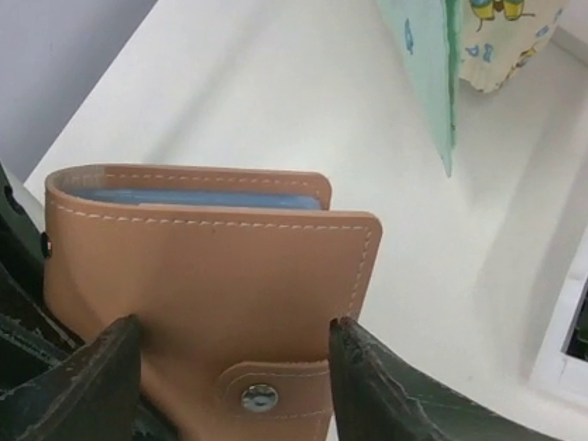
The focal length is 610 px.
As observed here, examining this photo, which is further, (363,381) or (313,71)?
(313,71)

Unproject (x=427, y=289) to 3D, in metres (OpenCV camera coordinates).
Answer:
(0.098, 0.052, 0.459)

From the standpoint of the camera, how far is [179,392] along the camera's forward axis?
0.508 ft

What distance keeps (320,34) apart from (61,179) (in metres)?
0.52

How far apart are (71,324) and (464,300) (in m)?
0.35

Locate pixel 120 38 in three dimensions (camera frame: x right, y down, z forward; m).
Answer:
(-0.211, -0.220, 0.737)

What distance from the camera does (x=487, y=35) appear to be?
44.8 cm

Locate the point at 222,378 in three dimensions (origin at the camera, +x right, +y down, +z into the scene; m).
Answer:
(-0.019, 0.041, 0.154)

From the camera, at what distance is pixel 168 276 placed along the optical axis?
5.45 inches

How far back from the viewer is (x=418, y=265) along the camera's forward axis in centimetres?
47.1

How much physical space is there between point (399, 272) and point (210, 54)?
32.4 cm

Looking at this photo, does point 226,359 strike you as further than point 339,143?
No

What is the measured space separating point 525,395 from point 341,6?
0.41m

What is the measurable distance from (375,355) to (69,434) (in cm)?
5.8

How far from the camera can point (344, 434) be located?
0.12 meters

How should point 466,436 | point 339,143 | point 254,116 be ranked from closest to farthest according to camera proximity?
point 466,436 < point 339,143 < point 254,116

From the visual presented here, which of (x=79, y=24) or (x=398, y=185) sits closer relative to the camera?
(x=398, y=185)

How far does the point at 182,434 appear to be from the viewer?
161 mm

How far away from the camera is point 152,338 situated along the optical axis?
14.6 centimetres

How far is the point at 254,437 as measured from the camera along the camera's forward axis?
0.17 meters

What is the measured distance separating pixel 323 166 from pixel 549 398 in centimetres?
25.4

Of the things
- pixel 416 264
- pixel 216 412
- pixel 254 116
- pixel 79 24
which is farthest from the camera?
pixel 79 24

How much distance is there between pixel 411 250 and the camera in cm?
47.8
